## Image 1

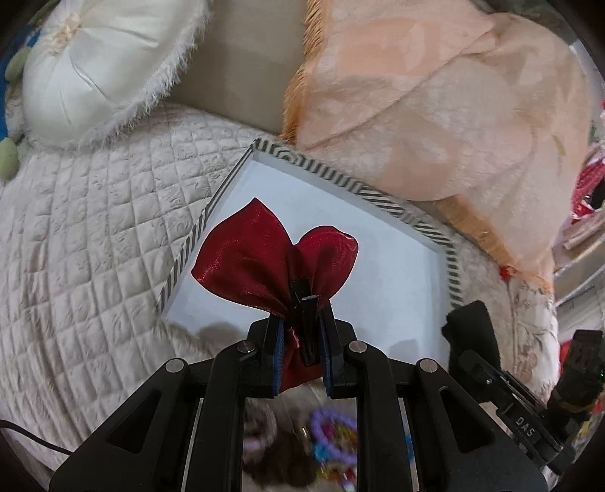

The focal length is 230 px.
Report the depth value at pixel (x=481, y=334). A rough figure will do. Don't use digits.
Fifteen centimetres
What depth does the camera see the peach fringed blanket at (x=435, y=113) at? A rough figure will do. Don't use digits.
Twenty-five centimetres
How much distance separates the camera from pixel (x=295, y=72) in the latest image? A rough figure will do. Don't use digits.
Twenty-seven centimetres
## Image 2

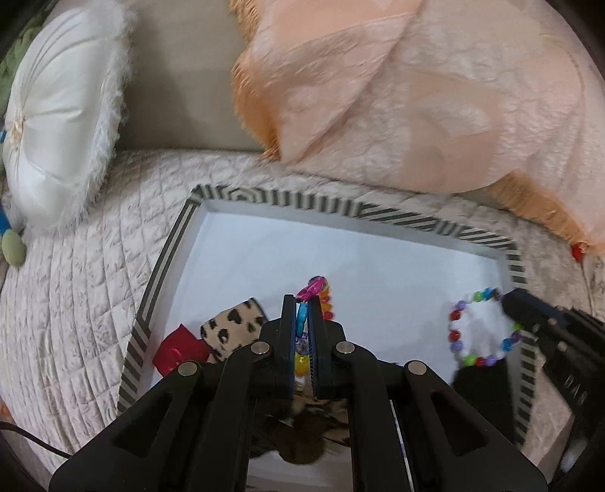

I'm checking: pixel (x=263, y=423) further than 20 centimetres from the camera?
No
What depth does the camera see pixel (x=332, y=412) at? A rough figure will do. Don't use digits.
Twelve centimetres
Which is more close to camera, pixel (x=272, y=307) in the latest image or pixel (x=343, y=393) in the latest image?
Pixel (x=343, y=393) in the latest image
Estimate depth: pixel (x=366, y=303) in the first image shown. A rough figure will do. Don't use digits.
Twenty-five centimetres
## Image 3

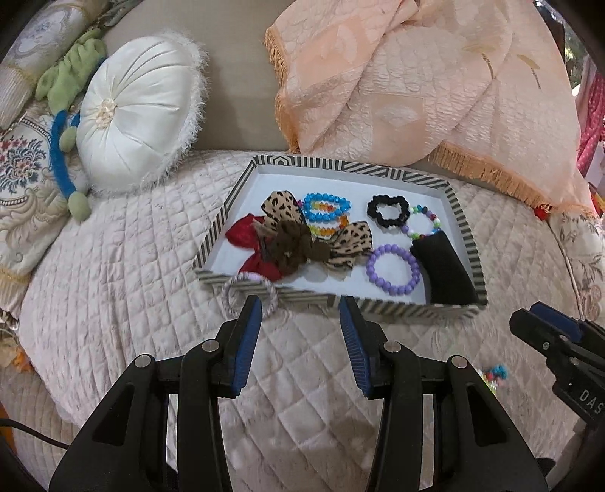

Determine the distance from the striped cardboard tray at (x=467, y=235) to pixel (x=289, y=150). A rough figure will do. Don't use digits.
Thirty-seven centimetres
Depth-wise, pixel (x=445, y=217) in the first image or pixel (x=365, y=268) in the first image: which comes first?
Pixel (x=365, y=268) in the first image
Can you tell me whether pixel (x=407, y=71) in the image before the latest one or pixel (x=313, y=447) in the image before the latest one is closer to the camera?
Pixel (x=313, y=447) in the image before the latest one
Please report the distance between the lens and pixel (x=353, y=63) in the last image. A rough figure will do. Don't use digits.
Twenty-nine centimetres
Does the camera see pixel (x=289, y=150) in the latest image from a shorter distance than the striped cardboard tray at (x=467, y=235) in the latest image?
No
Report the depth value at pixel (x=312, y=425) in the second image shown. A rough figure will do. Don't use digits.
Eleven centimetres
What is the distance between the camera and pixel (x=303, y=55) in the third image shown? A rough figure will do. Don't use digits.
Thirty centimetres
